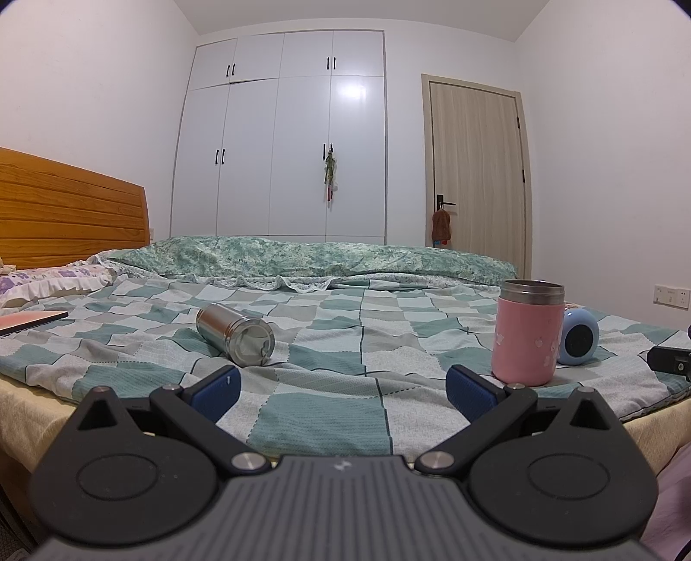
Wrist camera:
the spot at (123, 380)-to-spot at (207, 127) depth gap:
6.5 ft
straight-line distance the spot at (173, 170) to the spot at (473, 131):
8.0 ft
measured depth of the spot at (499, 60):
7.0 ft
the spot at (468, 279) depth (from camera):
3.7 ft
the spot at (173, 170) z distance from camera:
7.4 ft
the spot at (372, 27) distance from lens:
7.0 ft
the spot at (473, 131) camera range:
7.3 ft
